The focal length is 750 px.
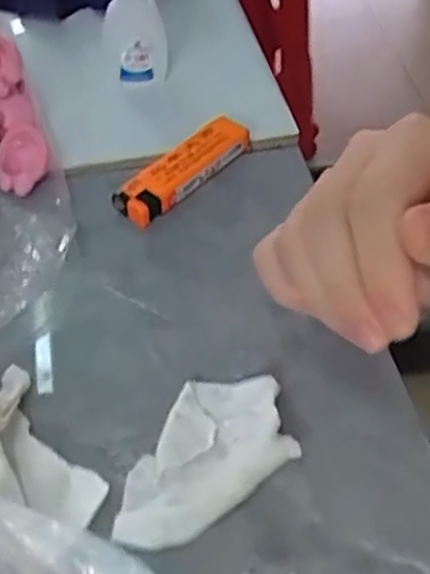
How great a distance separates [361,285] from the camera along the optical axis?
235mm

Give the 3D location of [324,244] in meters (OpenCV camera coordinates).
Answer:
(0.035, -0.014, 0.242)

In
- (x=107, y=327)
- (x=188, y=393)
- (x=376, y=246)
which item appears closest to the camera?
(x=376, y=246)

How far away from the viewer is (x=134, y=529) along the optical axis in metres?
0.259

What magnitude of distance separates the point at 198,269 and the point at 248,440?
0.297ft

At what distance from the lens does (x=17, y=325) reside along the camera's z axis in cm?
31.8

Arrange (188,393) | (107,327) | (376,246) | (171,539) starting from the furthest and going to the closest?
(107,327) → (188,393) → (171,539) → (376,246)

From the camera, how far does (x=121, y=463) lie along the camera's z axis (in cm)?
28.3

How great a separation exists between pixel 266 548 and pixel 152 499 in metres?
0.043

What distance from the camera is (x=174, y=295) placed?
1.088ft

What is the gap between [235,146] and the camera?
385mm

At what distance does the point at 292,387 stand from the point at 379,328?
0.075 metres

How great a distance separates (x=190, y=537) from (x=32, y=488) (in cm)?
5.8

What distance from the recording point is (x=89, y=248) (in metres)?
0.344

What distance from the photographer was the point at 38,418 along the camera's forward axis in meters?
0.293

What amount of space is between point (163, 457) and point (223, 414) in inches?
1.18

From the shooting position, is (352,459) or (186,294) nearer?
(352,459)

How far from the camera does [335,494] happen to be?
0.276 metres

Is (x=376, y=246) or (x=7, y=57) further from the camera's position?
(x=7, y=57)

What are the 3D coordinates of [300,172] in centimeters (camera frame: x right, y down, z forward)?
(4.6, -6.2, 40.1)

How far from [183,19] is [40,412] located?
1.045 ft

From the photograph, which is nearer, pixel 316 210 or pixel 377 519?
pixel 316 210

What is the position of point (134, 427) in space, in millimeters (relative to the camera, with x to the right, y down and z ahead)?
(-32, 55, 293)
